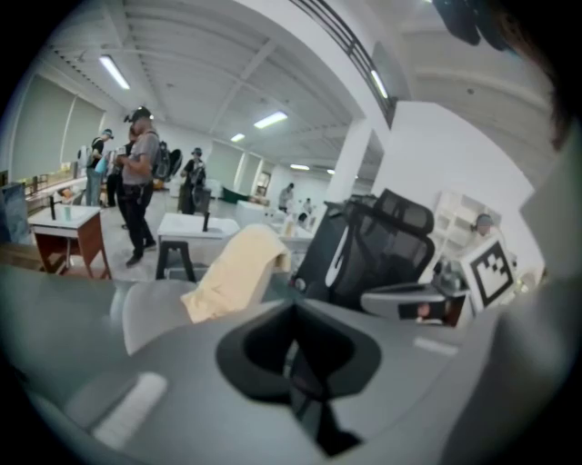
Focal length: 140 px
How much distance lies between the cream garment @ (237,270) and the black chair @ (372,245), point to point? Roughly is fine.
0.6 m.
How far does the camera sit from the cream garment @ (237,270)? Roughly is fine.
0.5 m.
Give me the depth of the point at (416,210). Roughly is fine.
0.6 m.
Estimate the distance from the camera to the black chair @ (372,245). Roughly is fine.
0.6 m.
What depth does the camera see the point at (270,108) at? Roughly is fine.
2.3 m.
